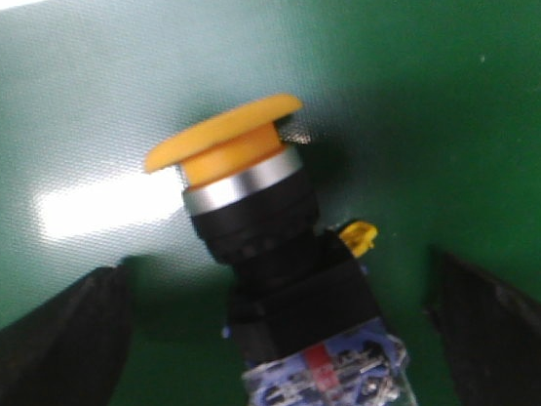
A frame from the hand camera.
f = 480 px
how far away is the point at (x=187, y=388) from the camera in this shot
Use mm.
137 mm.

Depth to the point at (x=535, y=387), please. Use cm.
7.9 cm.

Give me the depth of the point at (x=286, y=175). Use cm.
10.4 cm.

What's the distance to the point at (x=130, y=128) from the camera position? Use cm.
13.0 cm.

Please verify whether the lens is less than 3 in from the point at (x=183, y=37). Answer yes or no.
No.

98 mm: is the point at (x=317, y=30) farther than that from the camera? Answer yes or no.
Yes.

